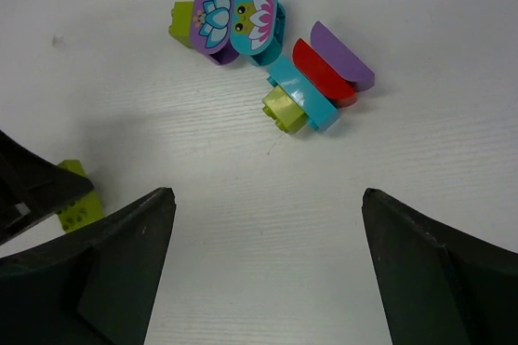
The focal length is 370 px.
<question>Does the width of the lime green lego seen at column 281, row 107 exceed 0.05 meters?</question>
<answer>nope</answer>
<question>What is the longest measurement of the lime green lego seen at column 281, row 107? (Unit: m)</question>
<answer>0.038</answer>
